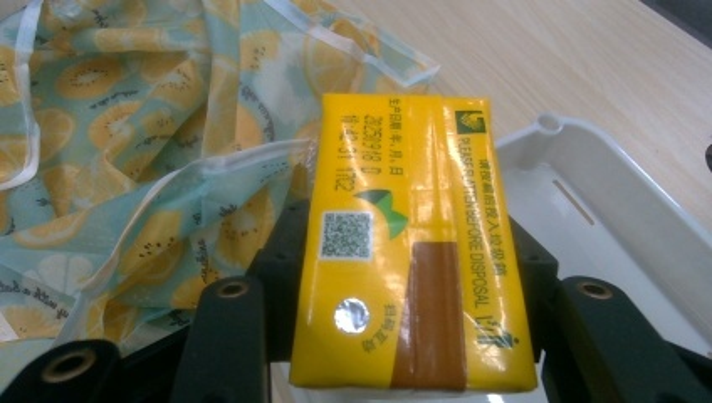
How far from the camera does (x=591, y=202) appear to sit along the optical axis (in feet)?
0.757

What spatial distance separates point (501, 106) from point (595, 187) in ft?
0.295

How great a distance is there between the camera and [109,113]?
263 mm

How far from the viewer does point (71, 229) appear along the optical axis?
5.89 inches

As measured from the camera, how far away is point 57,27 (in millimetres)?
242

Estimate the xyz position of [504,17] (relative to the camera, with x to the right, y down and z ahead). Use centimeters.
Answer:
(13.4, -16.5, 32.5)

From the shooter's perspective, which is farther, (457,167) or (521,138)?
(521,138)

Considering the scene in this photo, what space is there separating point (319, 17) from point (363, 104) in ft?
0.433

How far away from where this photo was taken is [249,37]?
176mm

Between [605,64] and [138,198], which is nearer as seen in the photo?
[138,198]

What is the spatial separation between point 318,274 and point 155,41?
0.249 meters

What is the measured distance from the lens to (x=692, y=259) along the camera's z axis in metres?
0.190

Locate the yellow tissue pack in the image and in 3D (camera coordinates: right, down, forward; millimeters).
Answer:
(412,252), at (11, 10, 73)

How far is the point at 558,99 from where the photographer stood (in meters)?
0.280

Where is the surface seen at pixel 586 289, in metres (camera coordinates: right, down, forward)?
(0.044, 0.017, 0.069)

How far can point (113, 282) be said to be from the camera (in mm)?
144

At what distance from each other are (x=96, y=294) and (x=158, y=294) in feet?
0.113

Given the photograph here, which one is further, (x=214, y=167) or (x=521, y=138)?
(x=521, y=138)
